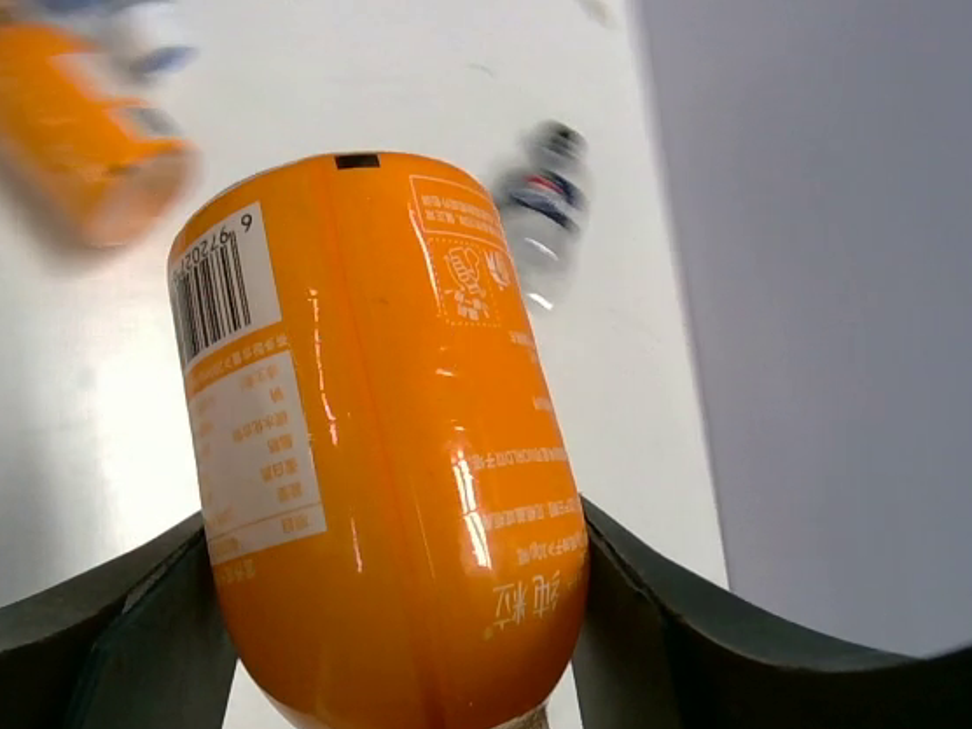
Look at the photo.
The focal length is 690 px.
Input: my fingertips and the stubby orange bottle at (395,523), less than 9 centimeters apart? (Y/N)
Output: Y.
